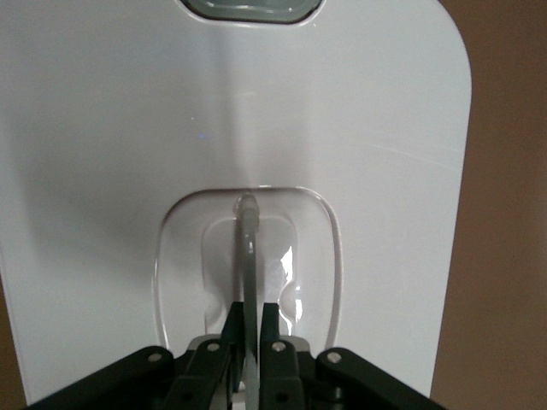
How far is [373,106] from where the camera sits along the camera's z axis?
0.16 metres

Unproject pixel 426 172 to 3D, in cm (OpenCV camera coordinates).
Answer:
(8.1, -1.9, 17.7)

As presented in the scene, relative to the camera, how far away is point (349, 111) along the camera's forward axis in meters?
0.16

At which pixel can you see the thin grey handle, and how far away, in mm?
(248, 256), 165 mm

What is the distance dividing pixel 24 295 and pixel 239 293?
0.331 feet

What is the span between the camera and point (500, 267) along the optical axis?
384mm

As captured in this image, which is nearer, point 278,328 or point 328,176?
point 278,328

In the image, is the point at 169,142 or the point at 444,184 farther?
the point at 444,184

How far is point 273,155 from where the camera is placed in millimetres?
163

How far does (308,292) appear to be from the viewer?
0.623ft

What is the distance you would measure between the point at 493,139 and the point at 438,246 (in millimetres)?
224

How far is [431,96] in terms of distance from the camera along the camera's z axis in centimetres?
16.4

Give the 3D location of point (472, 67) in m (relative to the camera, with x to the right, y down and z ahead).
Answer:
(0.192, -0.139, 0.321)

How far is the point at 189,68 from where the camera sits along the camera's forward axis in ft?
0.46

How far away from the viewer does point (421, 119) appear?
167 mm

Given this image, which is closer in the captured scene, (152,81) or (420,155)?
(152,81)

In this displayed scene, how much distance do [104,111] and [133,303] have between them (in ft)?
0.32

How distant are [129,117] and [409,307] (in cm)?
18.6
